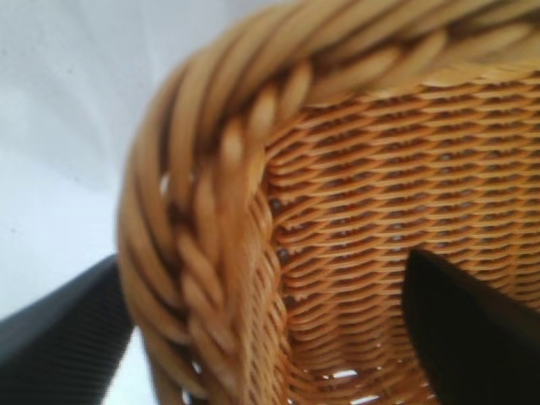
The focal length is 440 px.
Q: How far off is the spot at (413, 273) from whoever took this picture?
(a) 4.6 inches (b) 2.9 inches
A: a
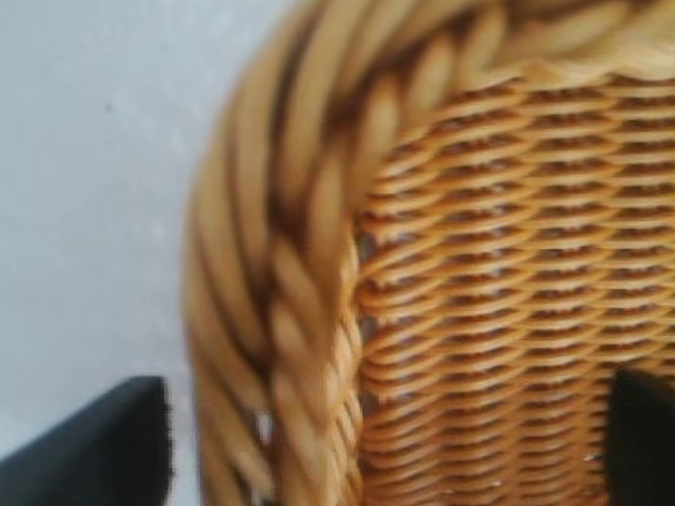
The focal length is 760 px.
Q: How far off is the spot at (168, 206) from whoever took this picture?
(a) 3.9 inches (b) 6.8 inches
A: b
